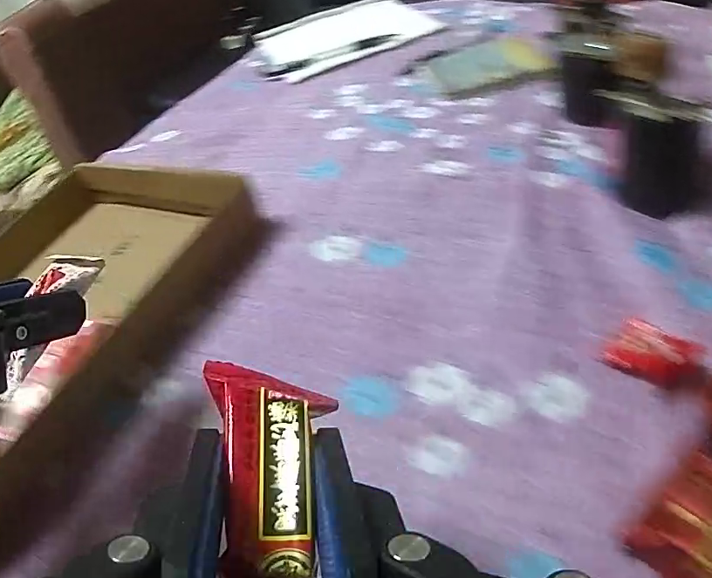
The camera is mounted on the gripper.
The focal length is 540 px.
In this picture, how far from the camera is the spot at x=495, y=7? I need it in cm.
Somewhere near 54.1 cm.

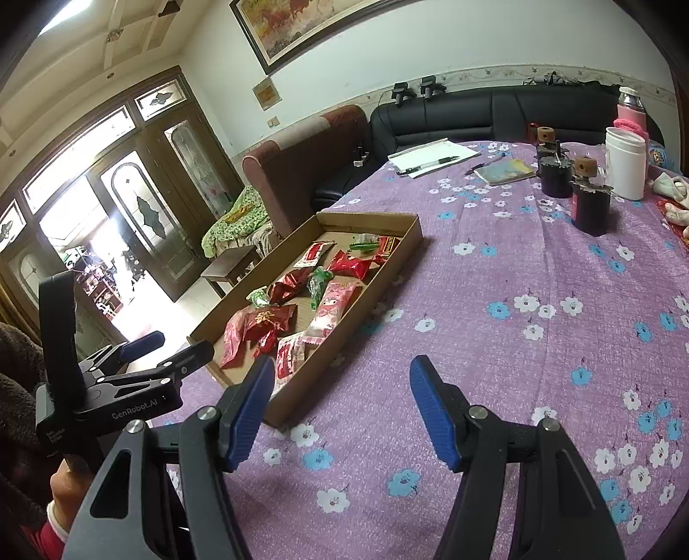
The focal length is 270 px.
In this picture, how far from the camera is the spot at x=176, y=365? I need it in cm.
Somewhere near 15.4 cm.

